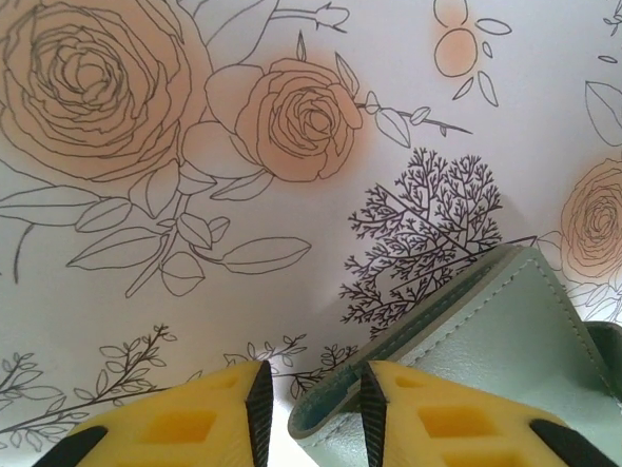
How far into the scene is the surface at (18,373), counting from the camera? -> 3.2 inches.
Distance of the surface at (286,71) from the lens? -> 3.4 inches.
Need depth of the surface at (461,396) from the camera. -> 2.8 inches.
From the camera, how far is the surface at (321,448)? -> 3.8 inches.
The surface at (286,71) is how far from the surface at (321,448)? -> 3.4 inches.
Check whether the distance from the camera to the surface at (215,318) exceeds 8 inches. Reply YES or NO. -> NO.
